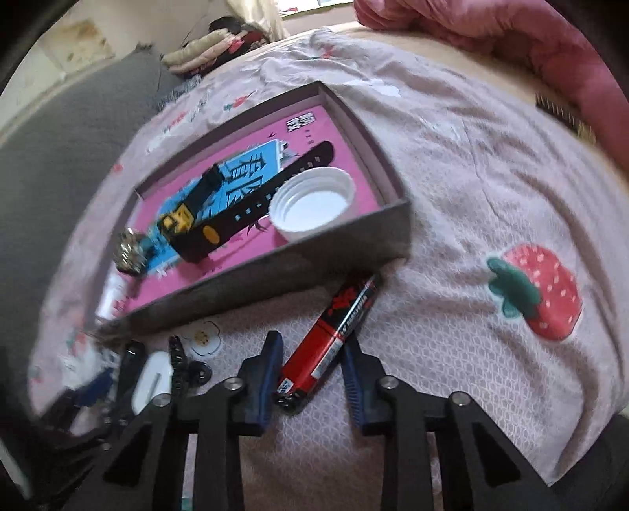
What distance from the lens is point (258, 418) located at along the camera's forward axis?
6.6cm

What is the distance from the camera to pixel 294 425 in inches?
3.98

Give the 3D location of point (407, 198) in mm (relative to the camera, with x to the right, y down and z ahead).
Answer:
(40, -32, 91)

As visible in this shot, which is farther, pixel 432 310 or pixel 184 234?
pixel 184 234

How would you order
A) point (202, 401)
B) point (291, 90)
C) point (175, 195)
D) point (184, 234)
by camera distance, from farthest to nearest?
point (175, 195) > point (291, 90) > point (184, 234) > point (202, 401)

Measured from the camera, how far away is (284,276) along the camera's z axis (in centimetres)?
12.2

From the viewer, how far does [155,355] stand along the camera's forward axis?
0.144 m

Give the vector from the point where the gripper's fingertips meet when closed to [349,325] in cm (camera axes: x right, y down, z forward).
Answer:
(1.6, -1.4, -2.2)

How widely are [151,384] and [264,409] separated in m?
0.114

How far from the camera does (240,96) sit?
1.237 ft

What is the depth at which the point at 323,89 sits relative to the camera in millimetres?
208

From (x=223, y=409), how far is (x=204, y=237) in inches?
4.27

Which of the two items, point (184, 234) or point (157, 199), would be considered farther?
point (157, 199)

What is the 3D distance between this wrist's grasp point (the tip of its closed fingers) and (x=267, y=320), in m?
0.029

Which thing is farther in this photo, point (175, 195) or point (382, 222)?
point (175, 195)

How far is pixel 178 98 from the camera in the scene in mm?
687

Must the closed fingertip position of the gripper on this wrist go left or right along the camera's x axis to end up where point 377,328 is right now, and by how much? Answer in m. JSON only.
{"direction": "right", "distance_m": 0.031}

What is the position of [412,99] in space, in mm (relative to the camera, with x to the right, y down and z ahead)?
(112, -195, 198)

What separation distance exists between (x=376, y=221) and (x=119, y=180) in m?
0.669

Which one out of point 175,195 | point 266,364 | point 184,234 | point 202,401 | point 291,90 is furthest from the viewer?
point 175,195

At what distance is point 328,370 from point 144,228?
0.277 m

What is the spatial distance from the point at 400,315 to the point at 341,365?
0.123ft

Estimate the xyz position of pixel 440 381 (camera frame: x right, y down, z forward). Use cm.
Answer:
(5.7, 4.7, 8.9)

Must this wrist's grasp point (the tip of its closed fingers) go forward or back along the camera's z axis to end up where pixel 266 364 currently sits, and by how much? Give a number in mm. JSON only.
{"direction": "back", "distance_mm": 37}

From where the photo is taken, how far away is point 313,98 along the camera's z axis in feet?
0.734

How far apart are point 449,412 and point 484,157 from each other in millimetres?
181

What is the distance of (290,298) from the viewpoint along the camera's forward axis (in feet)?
0.444
